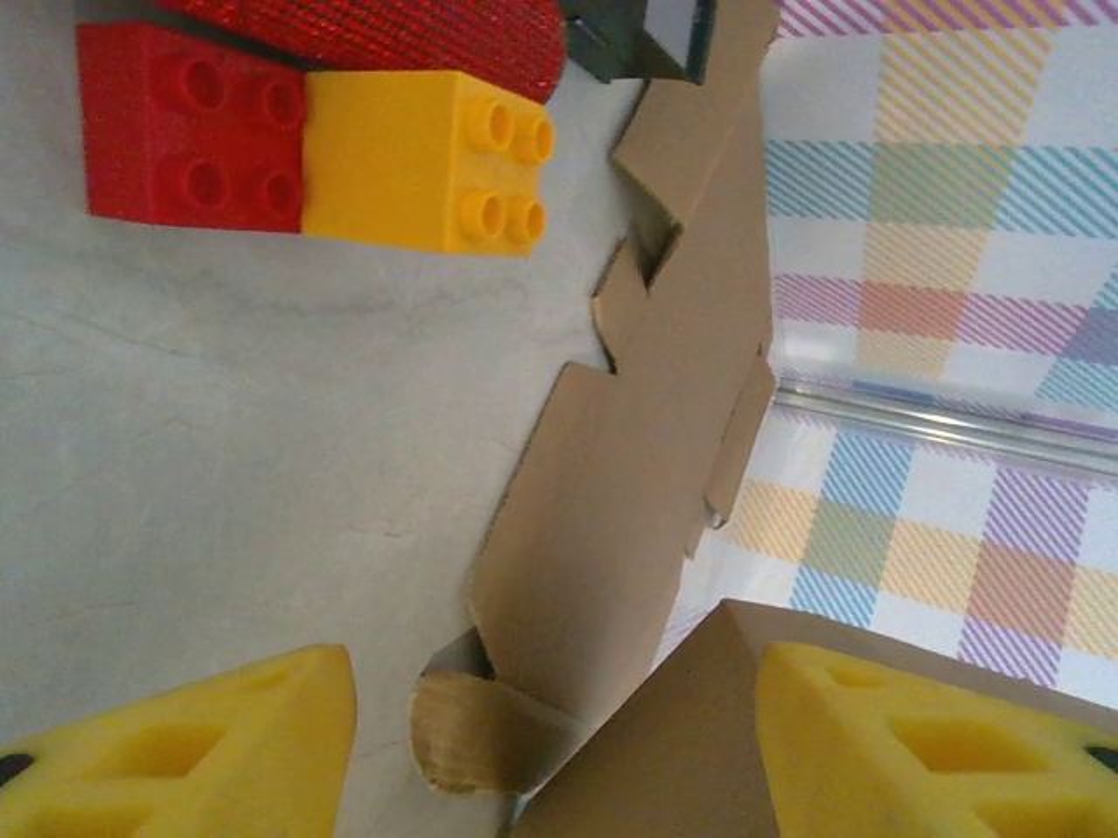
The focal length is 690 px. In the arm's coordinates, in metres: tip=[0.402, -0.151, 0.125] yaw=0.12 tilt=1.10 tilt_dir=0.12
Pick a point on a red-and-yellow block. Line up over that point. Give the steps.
Red-and-yellow block: pixel (421, 161)
Going straight down, the gripper lands at: (87, 498)
Offset right in the image ~ 0.047 m
Offset up in the image ~ 0.060 m
Image right, in the arm's axes = (cos(yaw), sin(yaw)) = (cos(0.12), sin(0.12)) = (0.993, 0.120)
Image up, in the arm's axes = (-sin(yaw), cos(yaw)) = (-0.120, 0.993)
Move = offset right * image right + offset up * image up = 0.047 * (0.993, 0.120) + 0.060 * (-0.120, 0.993) = (0.039, 0.065) m
Goal = tip + move = (0.402, -0.151) + (0.039, 0.065) = (0.441, -0.086) m
Distance to move = sqrt(0.039**2 + 0.065**2) = 0.076 m
Lined up before the move (within 0.02 m)? 0.076 >= 0.02, so no
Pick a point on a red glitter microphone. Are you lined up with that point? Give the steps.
Red glitter microphone: pixel (507, 42)
Going straight down, the gripper lands at: (87, 498)
Offset right in the image ~ 0.097 m
Offset up in the image ~ 0.082 m
Image right, in the arm's axes = (cos(yaw), sin(yaw)) = (cos(0.12), sin(0.12)) = (0.993, 0.120)
Image up, in the arm's axes = (-sin(yaw), cos(yaw)) = (-0.120, 0.993)
Move = offset right * image right + offset up * image up = 0.097 * (0.993, 0.120) + 0.082 * (-0.120, 0.993) = (0.086, 0.093) m
Goal = tip + move = (0.402, -0.151) + (0.086, 0.093) = (0.488, -0.058) m
Distance to move = sqrt(0.086**2 + 0.093**2) = 0.127 m
Lined up (within 0.02 m)? 0.127 >= 0.02, so no
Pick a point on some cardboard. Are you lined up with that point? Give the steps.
Cardboard: pixel (638, 446)
Going straight down, the gripper lands at: (87, 498)
Offset right in the image ~ 0.292 m
Offset up in the image ~ -0.124 m, after correcting for the viewing angle (in raw pixels, the point is above the landing spot)
Image right, in the arm's axes = (cos(yaw), sin(yaw)) = (cos(0.12), sin(0.12)) = (0.993, 0.120)
Image up, in the arm's axes = (-sin(yaw), cos(yaw)) = (-0.120, 0.993)
Move = offset right * image right + offset up * image up = 0.292 * (0.993, 0.120) + (-0.124) * (-0.120, 0.993) = (0.305, -0.088) m
Goal = tip + move = (0.402, -0.151) + (0.305, -0.088) = (0.707, -0.239) m
Distance to move = sqrt(0.305**2 + (-0.088)**2) = 0.317 m
Lined up (within 0.02 m)? 0.317 >= 0.02, so no
